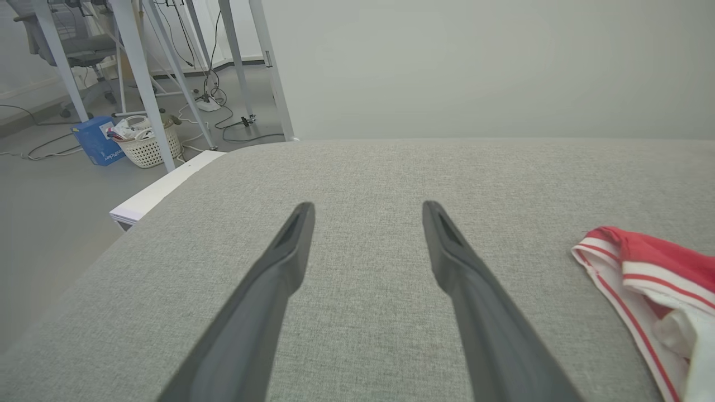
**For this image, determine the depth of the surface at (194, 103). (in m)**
1.21

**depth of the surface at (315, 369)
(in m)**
0.17

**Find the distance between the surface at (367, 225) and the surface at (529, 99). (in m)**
0.49

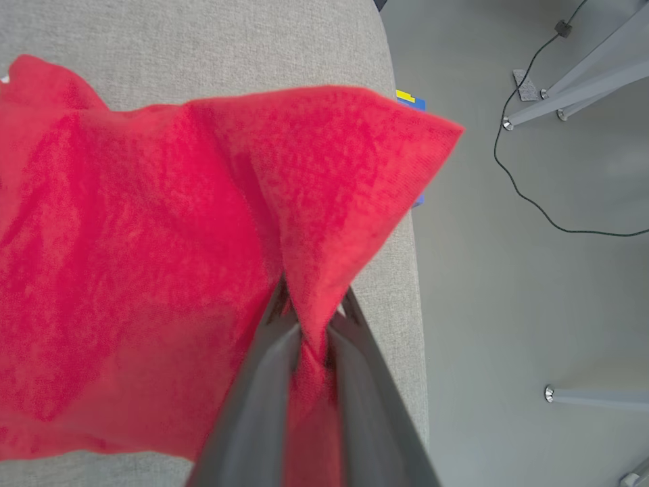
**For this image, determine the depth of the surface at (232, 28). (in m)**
0.22

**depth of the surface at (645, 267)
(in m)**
1.17

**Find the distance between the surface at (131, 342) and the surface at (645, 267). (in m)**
1.56

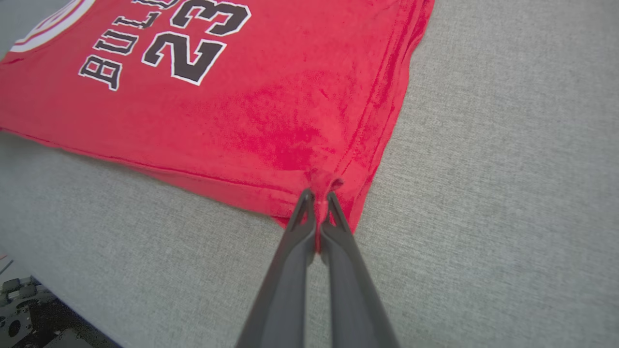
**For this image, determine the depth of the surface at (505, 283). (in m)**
0.12

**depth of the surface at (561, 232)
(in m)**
0.12

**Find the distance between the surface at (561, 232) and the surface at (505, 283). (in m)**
0.04

